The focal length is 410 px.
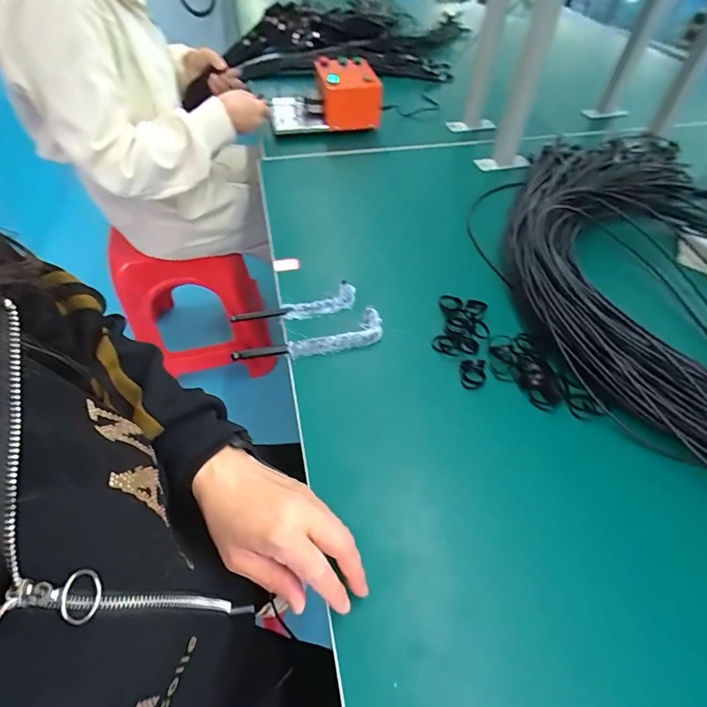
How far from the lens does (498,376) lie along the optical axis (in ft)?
1.54

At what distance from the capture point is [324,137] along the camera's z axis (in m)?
0.80

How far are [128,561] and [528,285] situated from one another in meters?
0.46

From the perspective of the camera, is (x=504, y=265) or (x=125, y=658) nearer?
(x=125, y=658)

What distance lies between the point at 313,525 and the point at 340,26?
128.9 cm

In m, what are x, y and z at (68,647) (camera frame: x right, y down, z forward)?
(-0.122, 0.126, 0.177)

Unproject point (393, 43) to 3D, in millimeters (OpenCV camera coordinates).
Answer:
(101, -774, 1026)

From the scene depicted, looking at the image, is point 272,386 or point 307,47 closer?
point 307,47

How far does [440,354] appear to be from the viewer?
488 millimetres

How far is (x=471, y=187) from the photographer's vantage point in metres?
0.78

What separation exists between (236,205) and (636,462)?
0.90 m

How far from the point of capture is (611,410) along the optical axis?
43.0 centimetres

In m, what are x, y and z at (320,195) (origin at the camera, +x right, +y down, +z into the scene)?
(-0.072, -0.341, 0.890)

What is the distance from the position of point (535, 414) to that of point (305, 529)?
0.29 metres

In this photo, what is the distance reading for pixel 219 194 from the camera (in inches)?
36.85

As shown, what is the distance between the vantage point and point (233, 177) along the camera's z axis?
3.153 ft

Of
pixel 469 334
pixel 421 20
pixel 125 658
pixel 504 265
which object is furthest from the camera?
pixel 421 20

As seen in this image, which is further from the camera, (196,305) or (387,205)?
(196,305)

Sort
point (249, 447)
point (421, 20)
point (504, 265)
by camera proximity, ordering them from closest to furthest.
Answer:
point (249, 447)
point (504, 265)
point (421, 20)

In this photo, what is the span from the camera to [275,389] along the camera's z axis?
126.1cm

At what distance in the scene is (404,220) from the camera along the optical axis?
2.871 feet

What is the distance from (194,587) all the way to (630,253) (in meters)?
0.66

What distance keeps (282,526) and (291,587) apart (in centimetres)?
4.9
